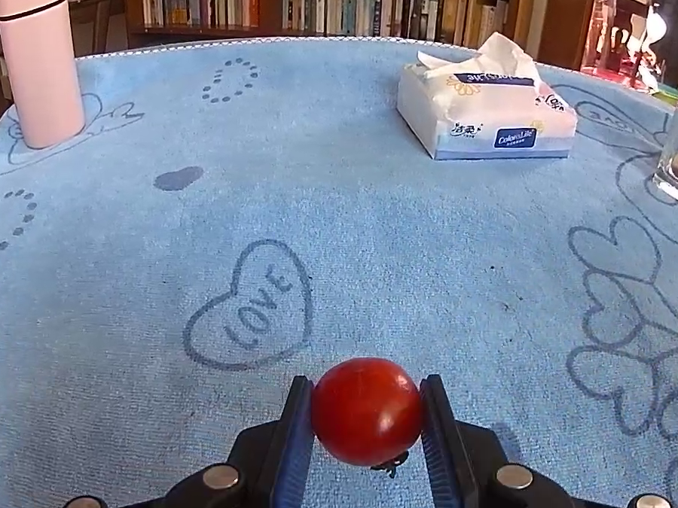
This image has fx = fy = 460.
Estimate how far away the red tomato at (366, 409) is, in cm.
11.7
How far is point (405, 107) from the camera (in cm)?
36.0
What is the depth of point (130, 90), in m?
0.392
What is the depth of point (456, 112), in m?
0.304
